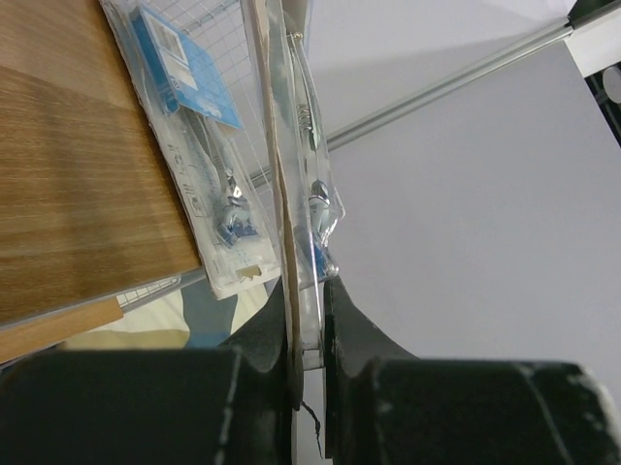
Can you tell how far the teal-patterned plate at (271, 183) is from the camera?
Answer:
There isn't a teal-patterned plate in this view.
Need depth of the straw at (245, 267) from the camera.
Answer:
There isn't a straw in this view.
